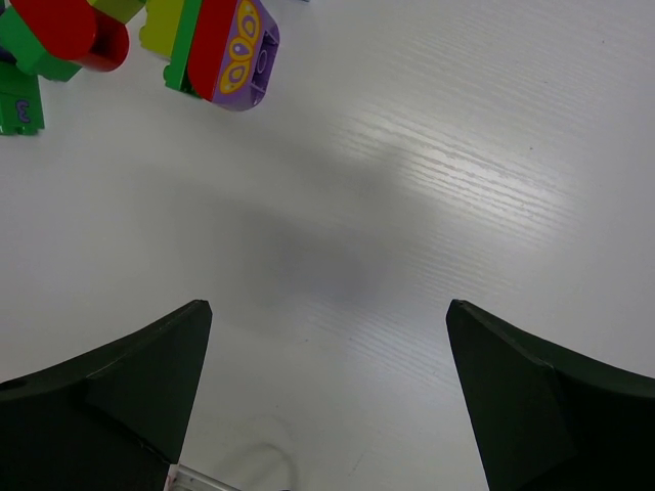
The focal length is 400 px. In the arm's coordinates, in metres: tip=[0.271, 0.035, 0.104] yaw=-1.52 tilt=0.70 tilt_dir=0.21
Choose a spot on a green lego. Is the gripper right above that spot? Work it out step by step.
Green lego: at (18, 41)
Where the gripper would land: (353, 252)
Gap right in the picture ≈ -0.194 m
Gap up in the picture ≈ 0.128 m
Picture right, in the arm's axes = (cos(yaw), sin(yaw)) = (cos(-1.52), sin(-1.52)) = (0.051, -0.999)
Picture up, in the arm's axes = (-sin(yaw), cos(yaw)) = (0.999, 0.051)
Move = gap right × picture right + gap up × picture up = -0.194 × (0.051, -0.999) + 0.128 × (0.999, 0.051) = (0.118, 0.200) m
Target = tip + move = (0.271, 0.035) + (0.118, 0.200) = (0.389, 0.235) m
Distance to move = √(0.118² + 0.200²) = 0.232 m
Lined up (within 0.02 m)? 0.232 ≥ 0.02, so no
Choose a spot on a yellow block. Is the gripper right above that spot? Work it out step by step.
Yellow block: at (158, 35)
Where the gripper would land: (353, 252)
Gap right in the picture ≈ -0.108 m
Gap up in the picture ≈ 0.128 m
Picture right, in the arm's axes = (cos(yaw), sin(yaw)) = (cos(-1.52), sin(-1.52)) = (0.051, -0.999)
Picture up, in the arm's axes = (-sin(yaw), cos(yaw)) = (0.999, 0.051)
Move = gap right × picture right + gap up × picture up = -0.108 × (0.051, -0.999) + 0.128 × (0.999, 0.051) = (0.122, 0.114) m
Target = tip + move = (0.271, 0.035) + (0.122, 0.114) = (0.393, 0.149) m
Distance to move = √(0.122² + 0.114²) = 0.167 m
Lined up (within 0.02 m)? 0.167 ≥ 0.02, so no
